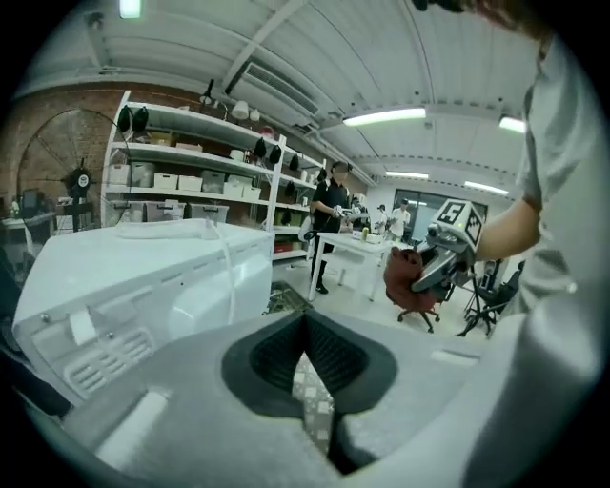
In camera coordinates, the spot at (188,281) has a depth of 0.15 metres.
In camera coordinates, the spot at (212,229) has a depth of 0.23 metres.
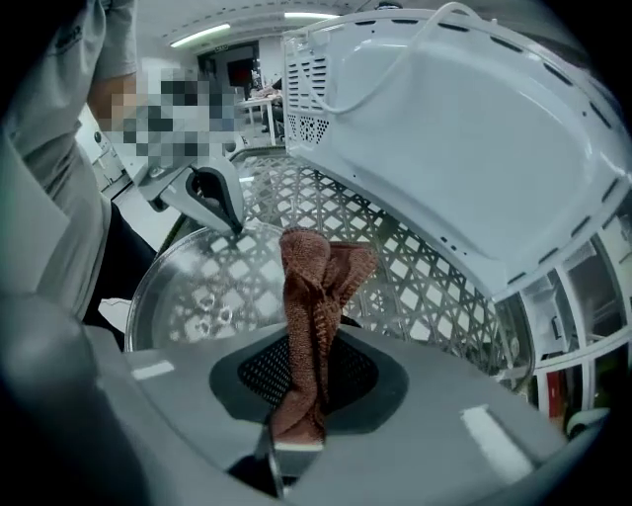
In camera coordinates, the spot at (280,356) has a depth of 0.08 metres.
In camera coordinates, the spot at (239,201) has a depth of 0.17 metres.
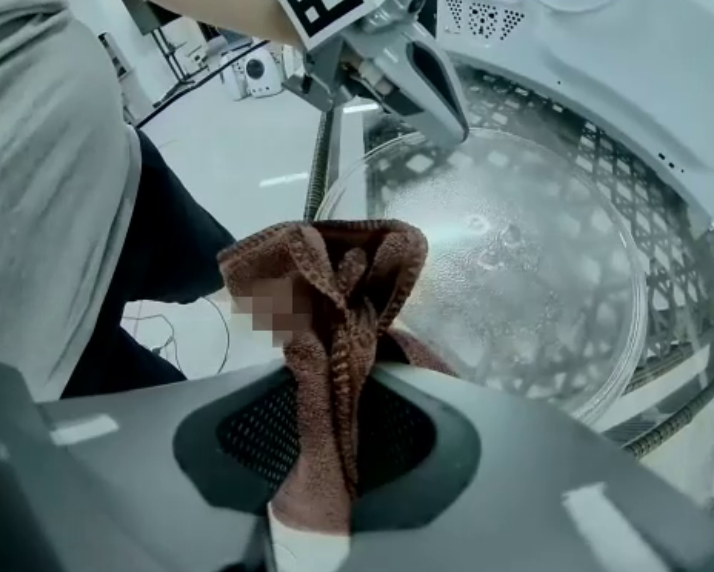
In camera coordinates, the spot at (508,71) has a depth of 0.20 metres.
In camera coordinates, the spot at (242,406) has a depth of 0.07 metres.
